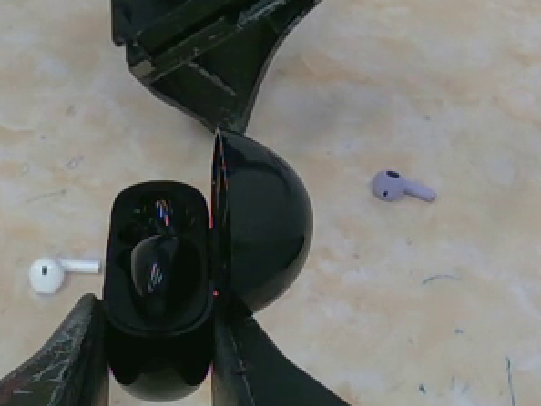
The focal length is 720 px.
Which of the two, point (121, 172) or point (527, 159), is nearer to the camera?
point (121, 172)

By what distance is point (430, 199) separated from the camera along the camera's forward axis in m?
0.37

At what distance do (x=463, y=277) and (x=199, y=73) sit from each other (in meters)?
0.16

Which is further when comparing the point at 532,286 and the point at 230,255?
the point at 532,286

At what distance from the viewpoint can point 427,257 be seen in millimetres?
349

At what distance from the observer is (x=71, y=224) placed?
1.091 ft

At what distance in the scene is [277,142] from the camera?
0.38m

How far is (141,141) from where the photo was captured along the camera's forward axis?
37.3 cm

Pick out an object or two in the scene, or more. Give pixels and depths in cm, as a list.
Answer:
- purple earbud [401, 188]: 36.7 cm
- open black charging case [157, 248]: 12.5 cm
- white earbud [53, 274]: 30.4 cm

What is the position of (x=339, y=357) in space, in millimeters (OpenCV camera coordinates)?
(29, 66, 309)

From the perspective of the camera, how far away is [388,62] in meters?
0.44

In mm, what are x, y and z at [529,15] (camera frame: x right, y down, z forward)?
(166, -122, 486)

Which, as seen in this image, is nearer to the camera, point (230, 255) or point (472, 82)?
point (230, 255)

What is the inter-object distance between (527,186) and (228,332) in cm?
30.4

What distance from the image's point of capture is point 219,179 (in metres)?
0.13

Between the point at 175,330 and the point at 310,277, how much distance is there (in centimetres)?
21.6

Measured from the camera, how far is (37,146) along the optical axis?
1.182ft

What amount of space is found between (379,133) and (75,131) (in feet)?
0.54
